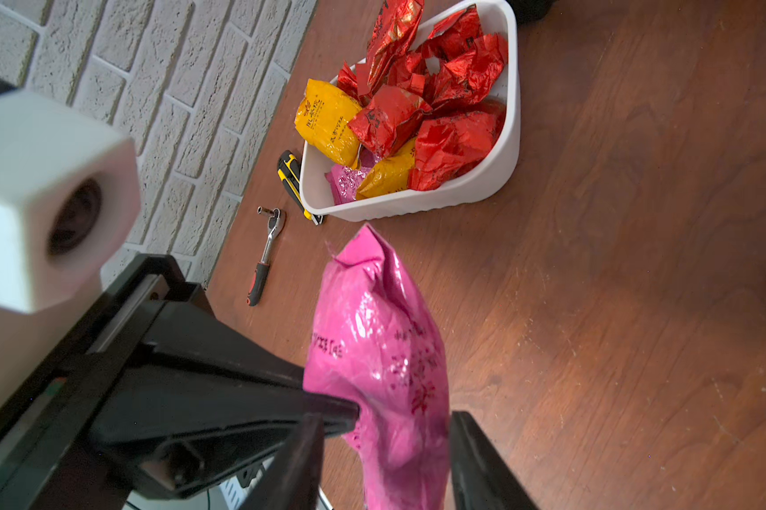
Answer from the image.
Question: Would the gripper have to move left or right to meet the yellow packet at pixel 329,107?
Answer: left

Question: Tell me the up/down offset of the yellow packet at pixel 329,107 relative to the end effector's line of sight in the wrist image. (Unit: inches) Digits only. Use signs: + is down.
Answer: -3.3

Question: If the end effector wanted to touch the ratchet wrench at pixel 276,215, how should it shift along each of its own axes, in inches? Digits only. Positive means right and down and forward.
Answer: [-7.2, 2.5, 15.5]

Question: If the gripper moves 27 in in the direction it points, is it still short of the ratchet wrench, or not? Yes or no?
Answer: no

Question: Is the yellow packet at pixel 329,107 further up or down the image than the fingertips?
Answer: up

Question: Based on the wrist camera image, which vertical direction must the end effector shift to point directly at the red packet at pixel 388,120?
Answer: up

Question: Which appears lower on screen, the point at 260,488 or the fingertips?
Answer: the point at 260,488

